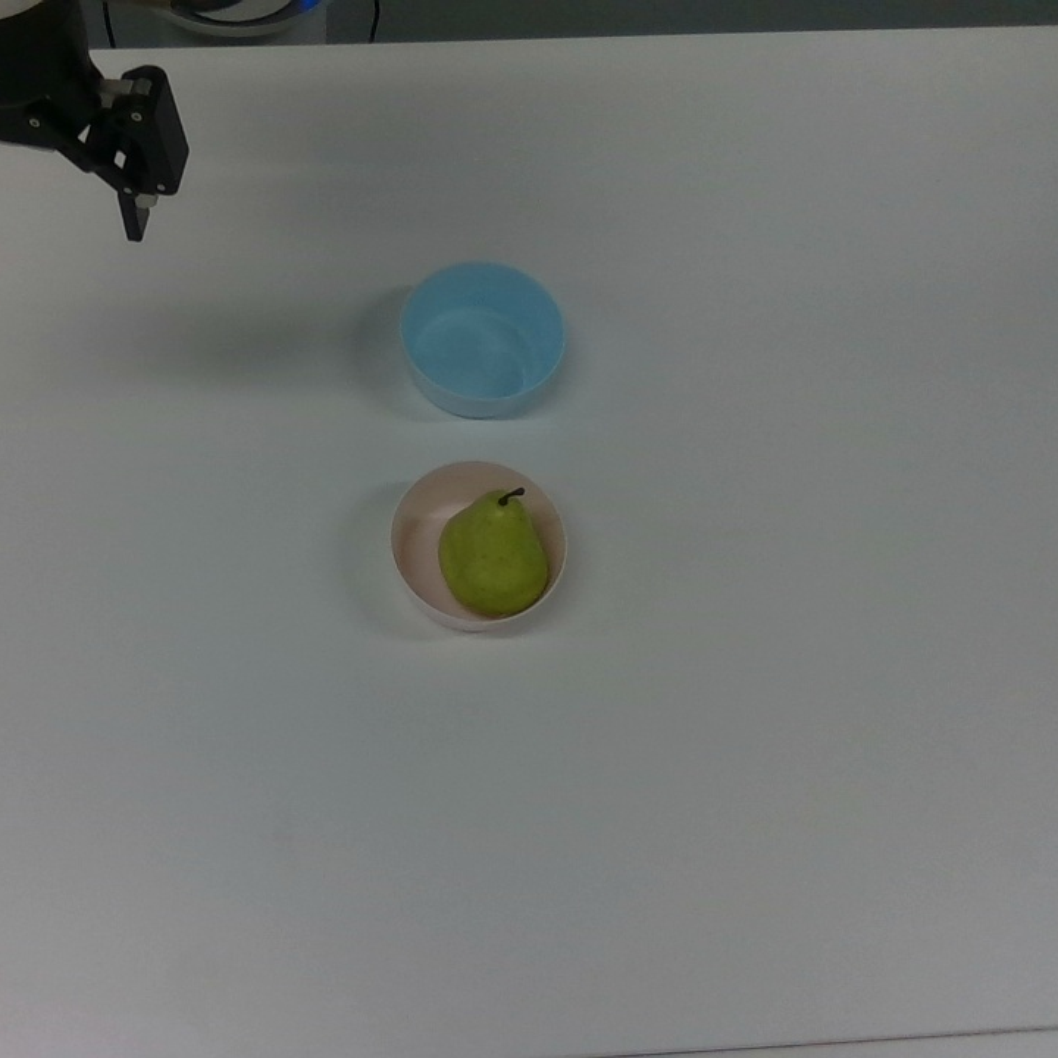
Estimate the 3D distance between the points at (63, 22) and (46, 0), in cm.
1.8
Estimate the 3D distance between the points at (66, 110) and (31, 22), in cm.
6.5
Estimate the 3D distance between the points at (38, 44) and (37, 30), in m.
0.007
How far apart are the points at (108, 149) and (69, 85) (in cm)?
4.5
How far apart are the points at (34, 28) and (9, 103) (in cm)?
3.9
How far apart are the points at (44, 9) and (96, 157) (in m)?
0.092
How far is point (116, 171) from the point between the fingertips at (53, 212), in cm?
7.4
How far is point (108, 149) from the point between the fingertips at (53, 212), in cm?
7.5
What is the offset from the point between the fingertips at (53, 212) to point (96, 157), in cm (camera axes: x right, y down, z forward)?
3.6, -1.0, -6.8
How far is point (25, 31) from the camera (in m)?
0.553
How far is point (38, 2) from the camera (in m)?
0.551
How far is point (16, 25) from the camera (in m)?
0.547
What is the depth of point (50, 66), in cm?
57.6
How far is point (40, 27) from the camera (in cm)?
55.6
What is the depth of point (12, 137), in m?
0.637
